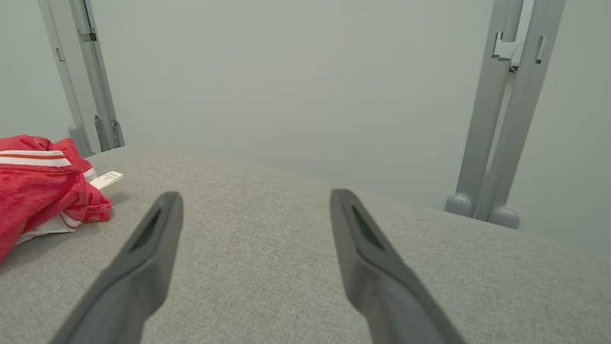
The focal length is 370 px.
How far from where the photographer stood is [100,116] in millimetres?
1086

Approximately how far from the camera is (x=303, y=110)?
765mm

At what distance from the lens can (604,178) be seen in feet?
1.87

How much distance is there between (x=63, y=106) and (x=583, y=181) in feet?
3.73

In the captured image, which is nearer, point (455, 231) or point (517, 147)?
point (455, 231)

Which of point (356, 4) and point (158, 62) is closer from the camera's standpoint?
point (356, 4)

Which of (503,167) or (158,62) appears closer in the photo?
(503,167)

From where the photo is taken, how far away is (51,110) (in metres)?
0.92

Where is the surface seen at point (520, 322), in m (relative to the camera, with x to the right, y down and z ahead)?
(0.140, 0.099, 0.268)

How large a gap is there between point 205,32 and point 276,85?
8.39 inches

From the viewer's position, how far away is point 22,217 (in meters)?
0.29

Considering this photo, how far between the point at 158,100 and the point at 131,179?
583 millimetres

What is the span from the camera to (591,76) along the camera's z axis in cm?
53.2

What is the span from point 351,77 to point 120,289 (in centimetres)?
66.1

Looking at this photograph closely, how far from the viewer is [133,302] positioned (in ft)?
0.23

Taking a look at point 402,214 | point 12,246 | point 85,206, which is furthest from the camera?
point 402,214

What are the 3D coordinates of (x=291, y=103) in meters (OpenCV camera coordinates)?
(-0.028, -0.141, 0.773)

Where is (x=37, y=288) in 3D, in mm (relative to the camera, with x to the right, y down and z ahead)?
(-221, 97, 276)

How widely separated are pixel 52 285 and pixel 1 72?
2.674ft

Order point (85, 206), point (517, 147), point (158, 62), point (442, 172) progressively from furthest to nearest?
point (158, 62) → point (442, 172) → point (517, 147) → point (85, 206)

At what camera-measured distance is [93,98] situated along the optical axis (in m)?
1.05

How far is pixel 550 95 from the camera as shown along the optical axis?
0.56 metres

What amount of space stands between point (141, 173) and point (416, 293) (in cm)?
45.6
